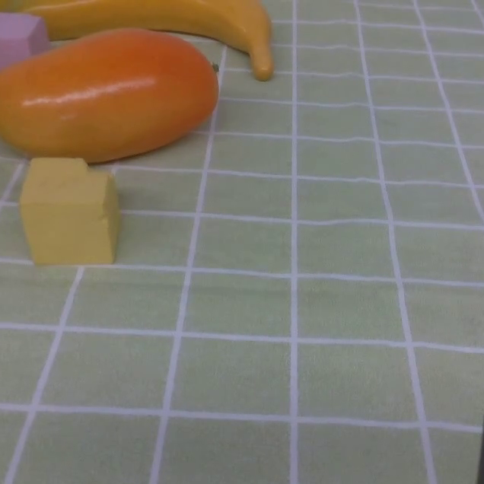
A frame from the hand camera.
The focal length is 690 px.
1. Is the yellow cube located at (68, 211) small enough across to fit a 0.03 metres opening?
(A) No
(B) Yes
(A) No
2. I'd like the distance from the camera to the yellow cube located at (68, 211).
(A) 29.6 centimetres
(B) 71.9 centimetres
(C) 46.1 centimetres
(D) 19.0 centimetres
(A) 29.6 centimetres
